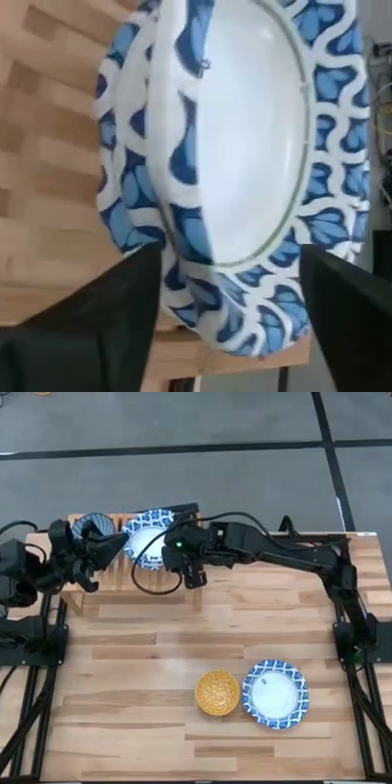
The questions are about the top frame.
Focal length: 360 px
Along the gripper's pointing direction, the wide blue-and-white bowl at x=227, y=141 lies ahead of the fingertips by 4 inches.
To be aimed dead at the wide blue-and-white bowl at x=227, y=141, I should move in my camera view up.
